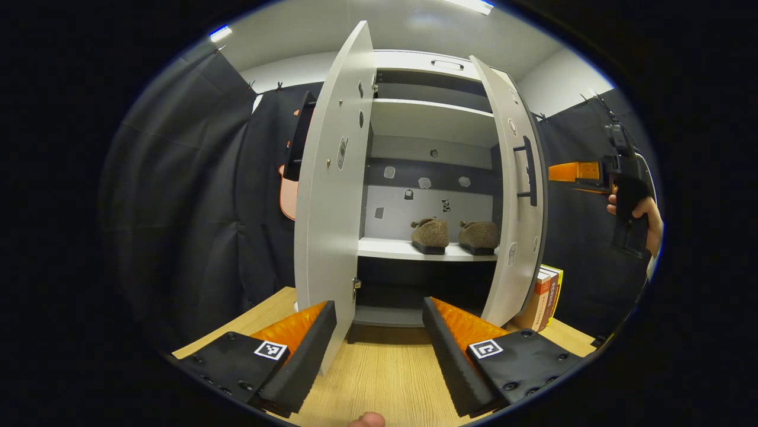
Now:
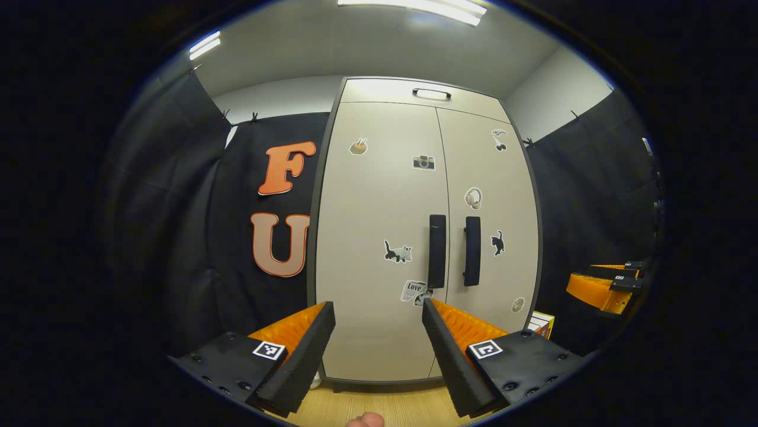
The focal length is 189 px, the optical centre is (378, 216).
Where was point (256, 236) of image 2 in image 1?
[283, 188]
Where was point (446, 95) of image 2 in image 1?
[460, 66]
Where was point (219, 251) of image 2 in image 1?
[245, 205]
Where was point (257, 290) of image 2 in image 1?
[280, 243]
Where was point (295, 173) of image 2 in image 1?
hidden
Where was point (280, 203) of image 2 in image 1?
hidden
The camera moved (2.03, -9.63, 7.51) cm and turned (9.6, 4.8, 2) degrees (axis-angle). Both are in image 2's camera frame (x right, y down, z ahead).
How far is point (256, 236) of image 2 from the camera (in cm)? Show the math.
Same point in image 1: (283, 188)
Lens distortion: too large to triangulate
Estimated depth ≈ 74.9 cm
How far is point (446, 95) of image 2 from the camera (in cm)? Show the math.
Same point in image 1: (460, 66)
Lens distortion: too large to triangulate
Estimated depth ≈ 41.4 cm
